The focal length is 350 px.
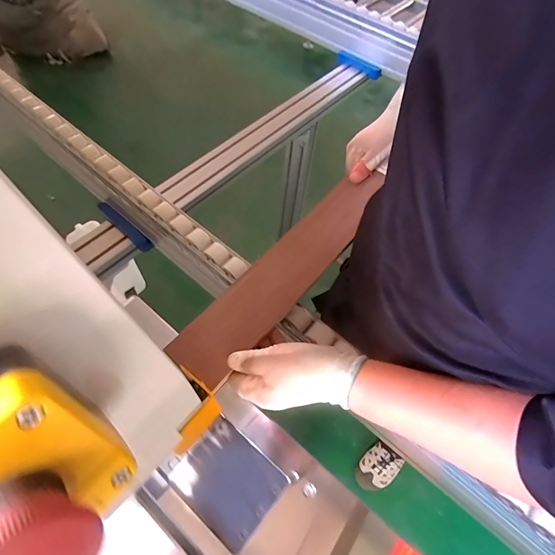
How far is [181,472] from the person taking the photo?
361mm

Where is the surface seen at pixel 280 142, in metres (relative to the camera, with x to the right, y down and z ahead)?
(0.007, -0.328, 0.841)

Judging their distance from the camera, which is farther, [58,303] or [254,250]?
[254,250]

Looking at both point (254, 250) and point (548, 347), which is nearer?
point (548, 347)

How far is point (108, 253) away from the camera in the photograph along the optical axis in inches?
25.38

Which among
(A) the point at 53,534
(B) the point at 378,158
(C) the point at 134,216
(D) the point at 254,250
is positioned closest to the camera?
(A) the point at 53,534

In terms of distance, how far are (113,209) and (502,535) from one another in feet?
2.625

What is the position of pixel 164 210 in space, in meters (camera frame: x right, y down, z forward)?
(-0.175, -0.104, 0.540)

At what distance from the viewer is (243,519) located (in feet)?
1.140

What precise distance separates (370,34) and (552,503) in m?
1.115

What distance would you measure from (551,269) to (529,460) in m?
0.168

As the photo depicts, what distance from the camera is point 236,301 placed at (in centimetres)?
43.7

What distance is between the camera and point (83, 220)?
3.542 ft

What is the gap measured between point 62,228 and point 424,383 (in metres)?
1.096

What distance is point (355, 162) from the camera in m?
0.570

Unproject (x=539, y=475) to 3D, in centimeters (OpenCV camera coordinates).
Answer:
(19.0, 14.4, 25.2)

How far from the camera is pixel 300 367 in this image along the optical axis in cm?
35.0

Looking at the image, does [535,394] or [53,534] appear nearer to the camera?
[53,534]

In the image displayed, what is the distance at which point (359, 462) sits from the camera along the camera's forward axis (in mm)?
1164

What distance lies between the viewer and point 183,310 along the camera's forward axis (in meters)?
1.615

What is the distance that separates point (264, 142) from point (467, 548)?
140.1 centimetres

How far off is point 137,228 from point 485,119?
58.5cm

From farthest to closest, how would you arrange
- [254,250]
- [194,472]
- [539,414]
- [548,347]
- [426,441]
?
[254,250]
[194,472]
[426,441]
[539,414]
[548,347]
